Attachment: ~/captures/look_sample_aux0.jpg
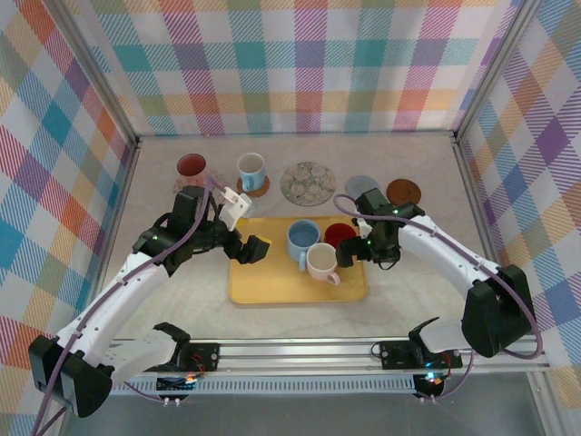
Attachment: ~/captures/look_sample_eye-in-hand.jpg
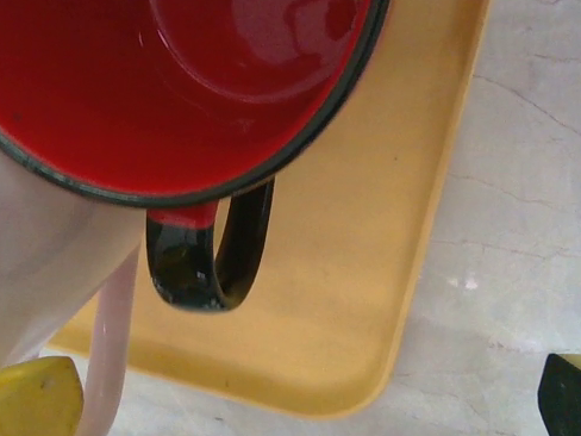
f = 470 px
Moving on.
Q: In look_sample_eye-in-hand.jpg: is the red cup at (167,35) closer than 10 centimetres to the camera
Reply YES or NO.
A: NO
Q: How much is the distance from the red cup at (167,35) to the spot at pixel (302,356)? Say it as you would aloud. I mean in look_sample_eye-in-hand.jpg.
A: thirteen centimetres
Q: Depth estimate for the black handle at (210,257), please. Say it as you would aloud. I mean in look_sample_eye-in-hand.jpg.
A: ten centimetres
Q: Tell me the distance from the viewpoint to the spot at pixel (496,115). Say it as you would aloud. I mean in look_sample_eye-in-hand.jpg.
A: fifteen centimetres
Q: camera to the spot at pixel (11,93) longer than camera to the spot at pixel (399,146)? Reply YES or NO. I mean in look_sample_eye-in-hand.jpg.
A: NO
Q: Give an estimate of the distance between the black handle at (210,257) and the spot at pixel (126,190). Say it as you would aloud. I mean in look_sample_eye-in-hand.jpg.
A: two centimetres
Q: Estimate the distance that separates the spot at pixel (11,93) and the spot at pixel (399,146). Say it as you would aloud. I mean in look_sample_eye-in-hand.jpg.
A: eleven centimetres
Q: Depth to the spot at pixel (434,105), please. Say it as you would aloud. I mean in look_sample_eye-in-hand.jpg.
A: fifteen centimetres
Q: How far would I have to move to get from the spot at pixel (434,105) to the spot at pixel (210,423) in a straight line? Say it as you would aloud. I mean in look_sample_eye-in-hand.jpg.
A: seventeen centimetres
